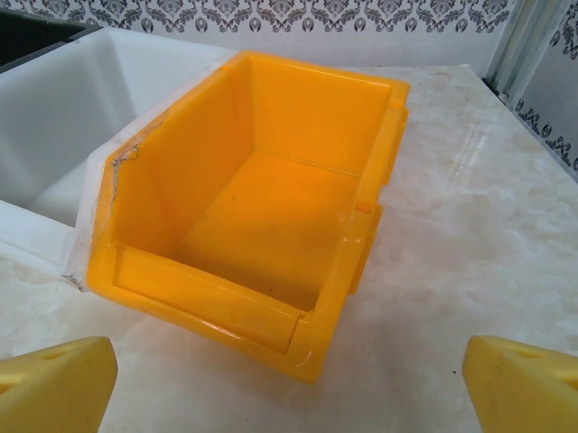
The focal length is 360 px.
how far away is point (538,41) from the camera in this shot
Measure in m. Answer: 0.394 m.
How far is point (235,128) away from point (470,96)? Measure in m. Answer: 0.275 m.
How far is point (538,41) from point (412,355)? Measure in m. Answer: 0.406 m.
Range to point (298,190)? Measure in m. Answer: 0.266 m.
depth check: point (235,128) vs point (128,419), which is farther Answer: Point (235,128).
For this photo, is point (412,355) or point (25,152) closer to the camera? Answer: Point (412,355).
